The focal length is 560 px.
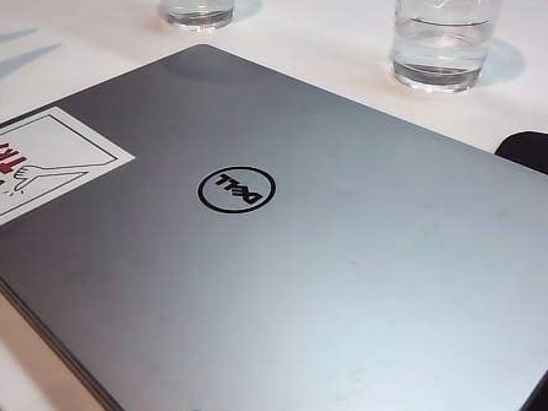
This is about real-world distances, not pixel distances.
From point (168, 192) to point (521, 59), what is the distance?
32.1 cm

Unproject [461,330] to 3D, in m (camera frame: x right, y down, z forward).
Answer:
(0.071, 0.048, 0.213)

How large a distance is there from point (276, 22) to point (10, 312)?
36.9 cm

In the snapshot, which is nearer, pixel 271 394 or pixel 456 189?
pixel 271 394

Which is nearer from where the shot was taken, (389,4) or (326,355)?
(326,355)

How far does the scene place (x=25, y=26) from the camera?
0.526 meters

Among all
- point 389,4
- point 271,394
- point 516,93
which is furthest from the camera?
point 389,4

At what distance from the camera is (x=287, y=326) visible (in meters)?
0.215

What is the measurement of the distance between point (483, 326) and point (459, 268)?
31 millimetres

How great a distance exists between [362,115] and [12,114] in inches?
9.68

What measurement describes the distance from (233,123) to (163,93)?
6.3cm

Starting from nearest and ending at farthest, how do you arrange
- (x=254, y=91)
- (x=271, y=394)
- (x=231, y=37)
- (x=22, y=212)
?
(x=271, y=394) < (x=22, y=212) < (x=254, y=91) < (x=231, y=37)

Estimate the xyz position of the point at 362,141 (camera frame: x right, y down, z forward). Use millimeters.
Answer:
(50, -36, 318)

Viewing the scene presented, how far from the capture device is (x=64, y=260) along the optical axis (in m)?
0.249

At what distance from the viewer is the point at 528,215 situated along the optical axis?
264 millimetres

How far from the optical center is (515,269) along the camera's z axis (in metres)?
0.237

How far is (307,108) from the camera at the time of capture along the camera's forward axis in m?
0.349

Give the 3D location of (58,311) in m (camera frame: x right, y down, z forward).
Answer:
(-0.088, 0.043, 0.226)

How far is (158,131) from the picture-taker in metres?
0.333

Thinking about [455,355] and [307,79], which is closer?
[455,355]

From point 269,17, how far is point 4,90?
0.246 metres

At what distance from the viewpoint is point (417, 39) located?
39.7cm

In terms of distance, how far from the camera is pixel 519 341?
0.685ft
